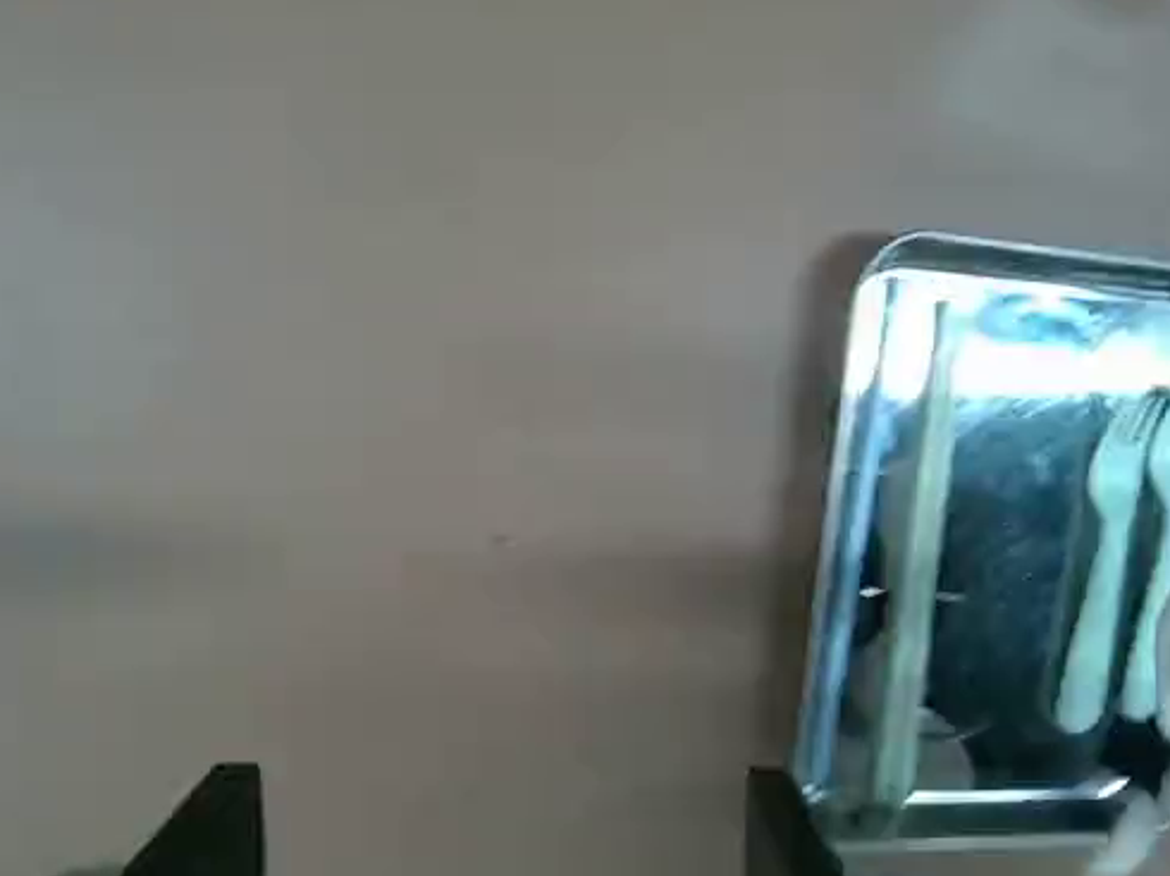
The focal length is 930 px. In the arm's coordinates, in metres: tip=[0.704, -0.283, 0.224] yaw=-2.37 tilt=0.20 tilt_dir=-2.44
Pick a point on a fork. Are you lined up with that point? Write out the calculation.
Fork: at (1113, 485)
Where the gripper would land: (438, 539)
Offset right in the picture ≈ 0.307 m
Offset up in the picture ≈ 0.013 m
Picture right, in the arm's axes = (cos(yaw), sin(yaw)) = (cos(-2.37), sin(-2.37)) = (-0.717, -0.697)
Picture up, in the arm's axes = (-sin(yaw), cos(yaw)) = (0.697, -0.717)
Move = offset right · picture right + offset up · picture up = 0.307 · (-0.717, -0.697) + 0.013 · (0.697, -0.717) = (-0.211, -0.223) m
New position = tip + move = (0.704, -0.283) + (-0.211, -0.223) = (0.493, -0.506) m
Length of the move = √((-0.211)² + (-0.223)²) = 0.307 m
Lined up (within 0.02 m)? 0.307 ≥ 0.02, so no
